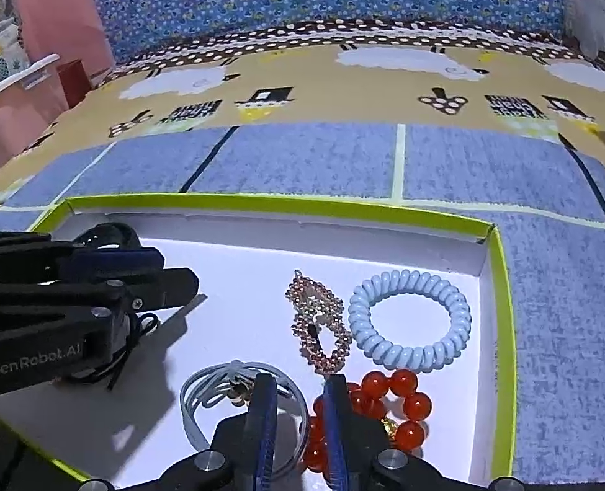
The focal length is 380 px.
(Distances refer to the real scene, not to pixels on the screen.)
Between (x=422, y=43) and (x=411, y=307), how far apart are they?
3.356ft

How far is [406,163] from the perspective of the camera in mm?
268

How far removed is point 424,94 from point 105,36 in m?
1.30

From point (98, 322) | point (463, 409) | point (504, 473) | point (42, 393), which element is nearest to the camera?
point (504, 473)

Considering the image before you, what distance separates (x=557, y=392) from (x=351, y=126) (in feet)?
0.87

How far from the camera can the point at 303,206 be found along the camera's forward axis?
193 millimetres

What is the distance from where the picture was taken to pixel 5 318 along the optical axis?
0.09 metres

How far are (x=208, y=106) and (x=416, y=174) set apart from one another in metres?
0.50

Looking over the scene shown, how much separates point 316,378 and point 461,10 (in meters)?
1.34

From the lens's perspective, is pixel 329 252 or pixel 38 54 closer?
pixel 329 252

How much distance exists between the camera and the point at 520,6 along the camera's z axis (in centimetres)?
96.2

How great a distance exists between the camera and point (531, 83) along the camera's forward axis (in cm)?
65.0

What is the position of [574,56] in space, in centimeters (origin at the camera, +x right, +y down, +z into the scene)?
(85.0, -63.1, 86.8)

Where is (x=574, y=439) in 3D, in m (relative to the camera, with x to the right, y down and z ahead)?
(0.109, 0.072, 0.107)

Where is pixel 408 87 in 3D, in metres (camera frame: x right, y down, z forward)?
(0.189, -0.289, 0.629)

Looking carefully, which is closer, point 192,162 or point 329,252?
point 329,252

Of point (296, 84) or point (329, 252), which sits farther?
point (296, 84)

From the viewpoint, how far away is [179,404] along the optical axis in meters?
0.14

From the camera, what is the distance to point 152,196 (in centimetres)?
22.0

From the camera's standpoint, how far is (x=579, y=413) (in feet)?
0.38

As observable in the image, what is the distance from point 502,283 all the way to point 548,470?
7.7 cm

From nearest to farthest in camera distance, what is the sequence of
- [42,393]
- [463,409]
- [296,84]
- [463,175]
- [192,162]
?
[463,409], [42,393], [463,175], [192,162], [296,84]

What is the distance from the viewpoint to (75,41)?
1.19 metres
